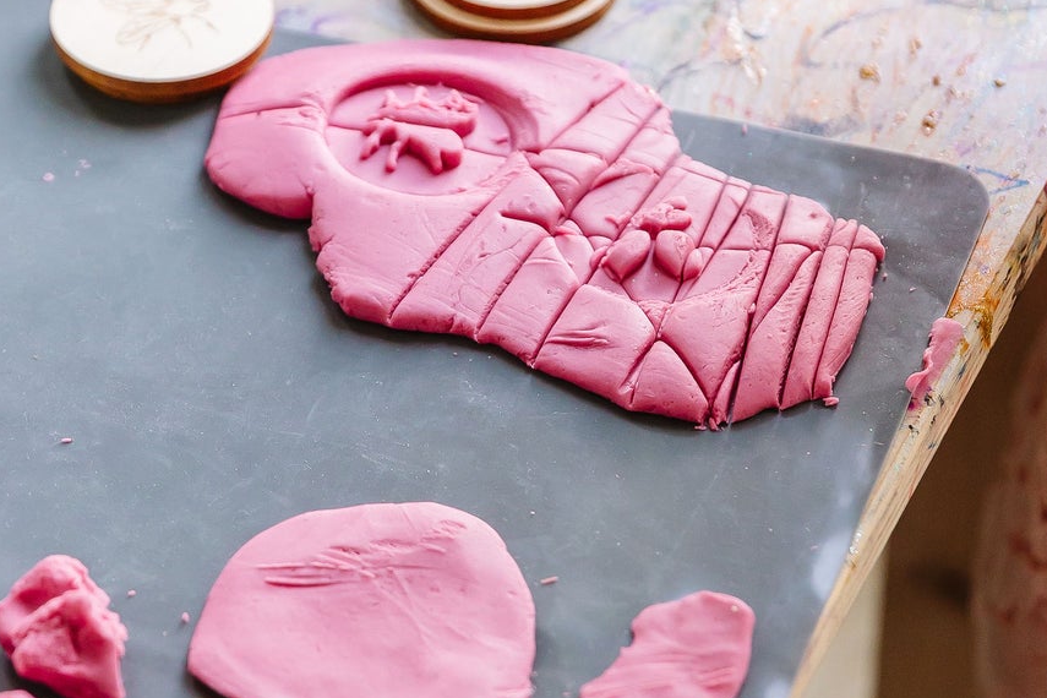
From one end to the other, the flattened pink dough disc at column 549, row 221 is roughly 168 millimeters.
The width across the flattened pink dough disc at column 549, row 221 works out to 76 millimeters.
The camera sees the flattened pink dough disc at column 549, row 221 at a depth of 959 millimeters.
